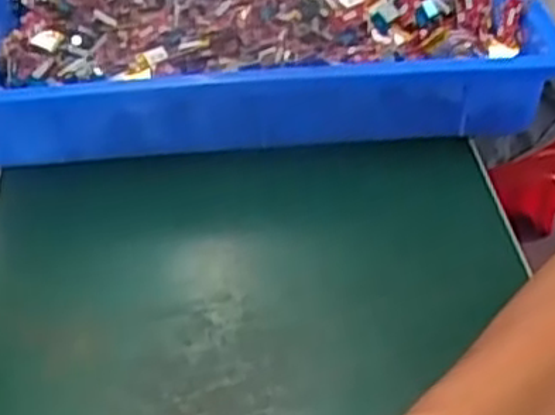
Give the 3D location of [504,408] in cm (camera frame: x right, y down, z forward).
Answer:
(8.7, 7.7, 36.6)

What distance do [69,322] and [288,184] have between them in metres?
0.16

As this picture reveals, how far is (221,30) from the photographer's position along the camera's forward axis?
61.5 cm

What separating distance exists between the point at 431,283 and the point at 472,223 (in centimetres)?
4.9

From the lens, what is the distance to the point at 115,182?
1.876 feet

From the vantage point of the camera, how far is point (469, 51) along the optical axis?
1.938ft

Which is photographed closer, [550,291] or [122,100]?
[550,291]

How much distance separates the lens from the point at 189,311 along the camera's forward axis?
48.9cm

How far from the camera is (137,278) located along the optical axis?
1.685 feet

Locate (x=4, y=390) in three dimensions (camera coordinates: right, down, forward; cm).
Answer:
(-13.0, 8.7, 43.9)

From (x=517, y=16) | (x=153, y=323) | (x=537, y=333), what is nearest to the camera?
(x=537, y=333)

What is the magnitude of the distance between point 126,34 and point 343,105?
0.584 feet

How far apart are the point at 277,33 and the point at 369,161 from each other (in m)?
0.12

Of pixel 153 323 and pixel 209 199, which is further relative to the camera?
pixel 209 199

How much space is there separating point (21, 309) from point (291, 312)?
0.466 feet

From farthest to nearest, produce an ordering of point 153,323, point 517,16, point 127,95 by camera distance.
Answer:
1. point 517,16
2. point 127,95
3. point 153,323

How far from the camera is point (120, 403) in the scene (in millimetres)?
442

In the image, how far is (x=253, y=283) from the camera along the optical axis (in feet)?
1.66

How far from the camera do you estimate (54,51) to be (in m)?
0.63

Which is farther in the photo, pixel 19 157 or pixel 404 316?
pixel 19 157

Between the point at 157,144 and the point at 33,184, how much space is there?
0.08 m

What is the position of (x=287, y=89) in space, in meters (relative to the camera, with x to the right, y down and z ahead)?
(0.006, -0.069, 0.541)

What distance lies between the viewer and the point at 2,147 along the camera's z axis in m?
0.56
